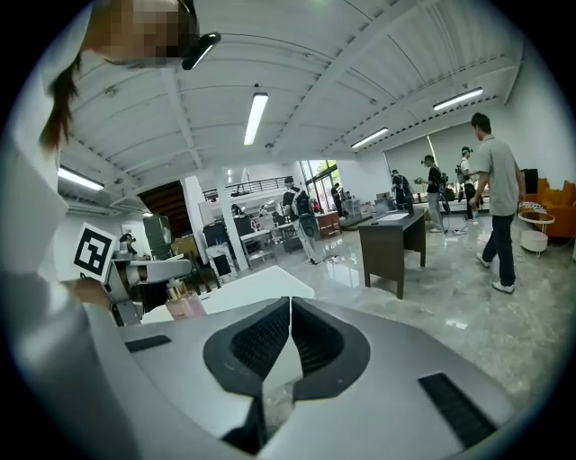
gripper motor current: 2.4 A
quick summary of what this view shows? A fisheye view past gripper jaws into a bright white workshop or office with desks, several people standing around and a shiny tiled floor.
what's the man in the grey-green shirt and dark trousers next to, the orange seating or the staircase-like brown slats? He's next to the orange seating.
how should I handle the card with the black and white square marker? Hold by the edges, keep the marker uncovered.
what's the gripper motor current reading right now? The gripper motor current is 2.4 A.
Is the spot at pixel (346, 253) in excess of 5 ft from the lens? Yep.
